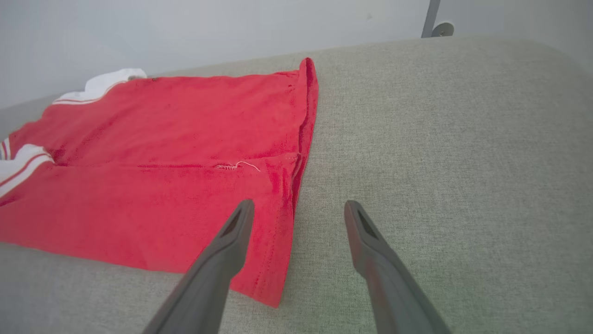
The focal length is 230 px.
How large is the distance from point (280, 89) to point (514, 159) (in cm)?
22.6

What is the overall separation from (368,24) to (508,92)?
29.7cm

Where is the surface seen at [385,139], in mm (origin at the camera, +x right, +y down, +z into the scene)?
(82, -25, 211)

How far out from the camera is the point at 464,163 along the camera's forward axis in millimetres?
188

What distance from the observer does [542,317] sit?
0.131m

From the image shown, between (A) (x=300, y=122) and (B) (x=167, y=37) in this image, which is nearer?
(A) (x=300, y=122)

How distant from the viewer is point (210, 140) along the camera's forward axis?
0.241m

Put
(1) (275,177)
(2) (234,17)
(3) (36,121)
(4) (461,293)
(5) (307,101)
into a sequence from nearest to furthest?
(4) (461,293) < (1) (275,177) < (5) (307,101) < (3) (36,121) < (2) (234,17)

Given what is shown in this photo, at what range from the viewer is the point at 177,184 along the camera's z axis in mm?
210

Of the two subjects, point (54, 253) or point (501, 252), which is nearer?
point (501, 252)

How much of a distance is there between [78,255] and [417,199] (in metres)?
0.296

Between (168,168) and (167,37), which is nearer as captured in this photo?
(168,168)

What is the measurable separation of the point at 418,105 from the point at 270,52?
1.207ft

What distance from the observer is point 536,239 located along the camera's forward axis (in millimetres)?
152

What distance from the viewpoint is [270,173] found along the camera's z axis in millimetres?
200

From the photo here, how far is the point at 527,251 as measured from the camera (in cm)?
14.9

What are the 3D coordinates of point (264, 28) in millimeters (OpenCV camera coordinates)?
(-61, -272, 452)

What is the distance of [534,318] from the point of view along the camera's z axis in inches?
5.15

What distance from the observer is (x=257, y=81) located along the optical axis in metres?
0.276

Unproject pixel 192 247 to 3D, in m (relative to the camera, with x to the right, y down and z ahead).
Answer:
(-0.081, 0.063, 0.181)

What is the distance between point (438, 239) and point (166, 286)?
8.10 inches

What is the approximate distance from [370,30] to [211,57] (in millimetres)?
340

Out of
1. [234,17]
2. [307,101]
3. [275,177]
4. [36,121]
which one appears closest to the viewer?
[275,177]
